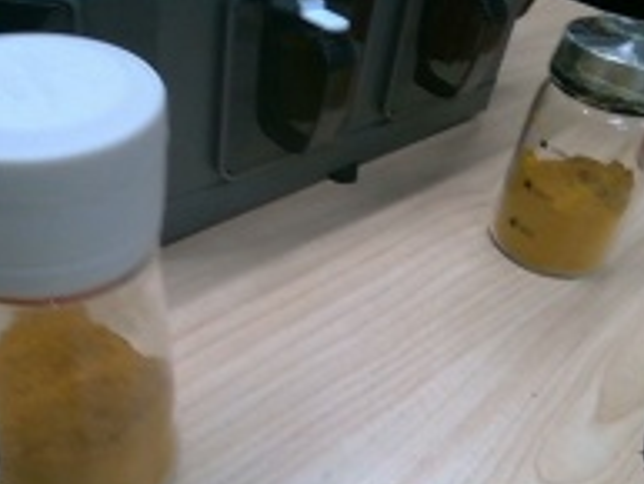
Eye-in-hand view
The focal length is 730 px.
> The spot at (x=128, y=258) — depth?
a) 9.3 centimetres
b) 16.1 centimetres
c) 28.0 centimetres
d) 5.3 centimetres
b
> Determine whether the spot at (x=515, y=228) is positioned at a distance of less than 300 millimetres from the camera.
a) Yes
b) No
b
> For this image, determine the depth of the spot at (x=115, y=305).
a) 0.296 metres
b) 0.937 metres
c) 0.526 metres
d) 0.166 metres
d
